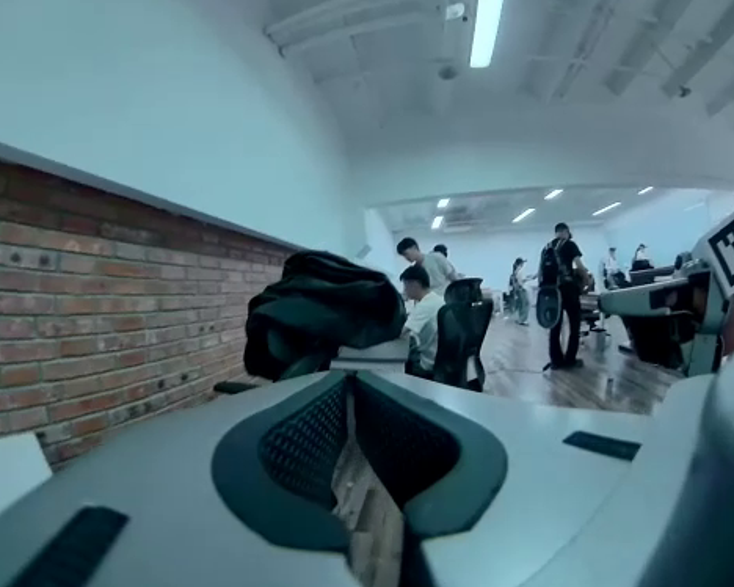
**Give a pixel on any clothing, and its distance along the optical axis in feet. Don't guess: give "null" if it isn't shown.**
(x=320, y=311), 1.5 ft

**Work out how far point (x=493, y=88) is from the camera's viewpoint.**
6.8 ft

